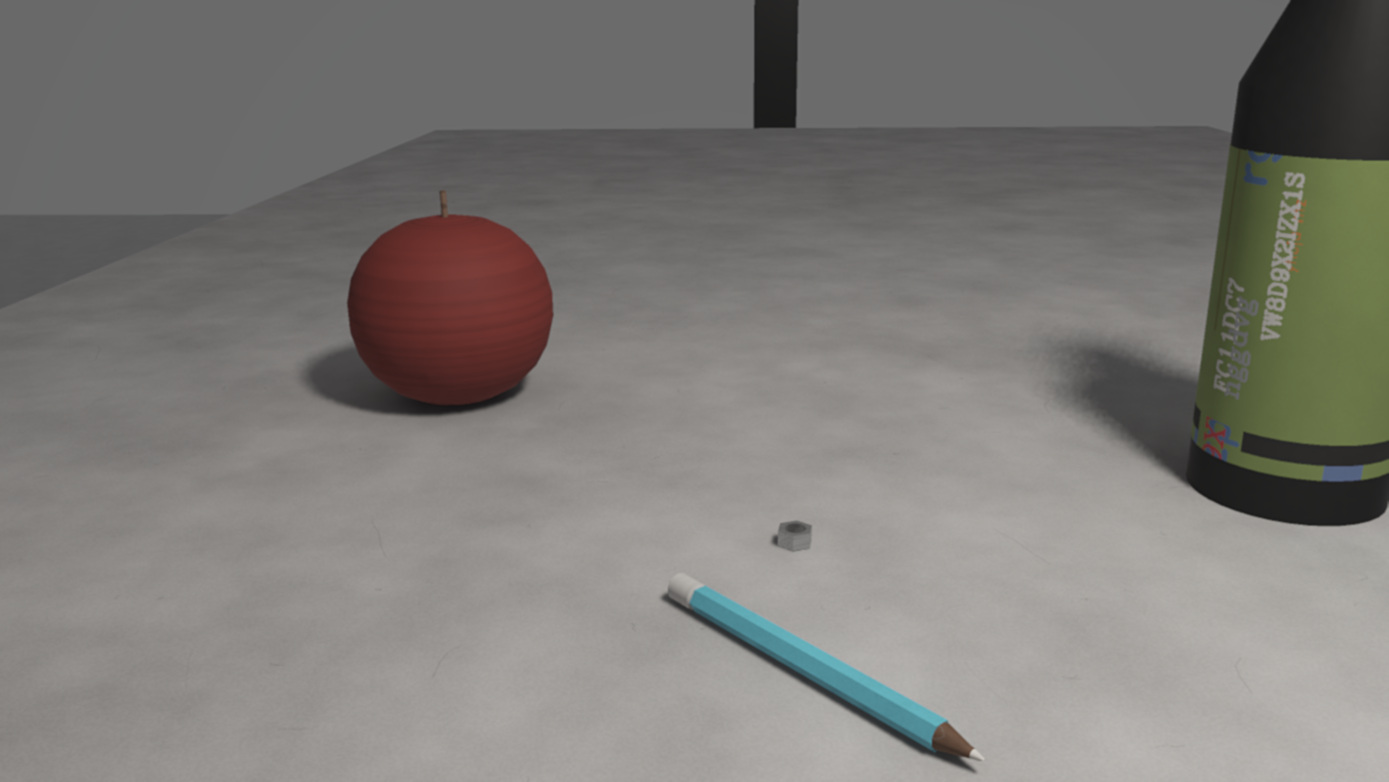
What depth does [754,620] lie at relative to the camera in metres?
0.290

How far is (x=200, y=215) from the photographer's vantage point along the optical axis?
4908 mm

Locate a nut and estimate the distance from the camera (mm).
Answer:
[795, 535], 340 mm

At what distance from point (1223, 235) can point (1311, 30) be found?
63mm

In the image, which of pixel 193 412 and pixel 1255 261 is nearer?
pixel 1255 261

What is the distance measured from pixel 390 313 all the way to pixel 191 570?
0.129m

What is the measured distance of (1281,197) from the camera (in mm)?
334

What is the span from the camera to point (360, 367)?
0.519 meters

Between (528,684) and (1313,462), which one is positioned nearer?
(528,684)

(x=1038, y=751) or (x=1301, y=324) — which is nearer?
(x=1038, y=751)

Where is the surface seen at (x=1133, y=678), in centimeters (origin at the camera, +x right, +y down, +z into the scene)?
(10.5, 6.8, 27.6)

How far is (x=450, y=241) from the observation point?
0.436 metres

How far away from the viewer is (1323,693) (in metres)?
0.270

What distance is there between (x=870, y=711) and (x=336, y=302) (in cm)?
45.6

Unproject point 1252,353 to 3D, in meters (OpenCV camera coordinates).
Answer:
(0.168, -0.011, 0.351)

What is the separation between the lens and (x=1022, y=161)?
1.151m

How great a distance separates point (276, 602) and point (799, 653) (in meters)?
0.144

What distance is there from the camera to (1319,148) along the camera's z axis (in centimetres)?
32.4
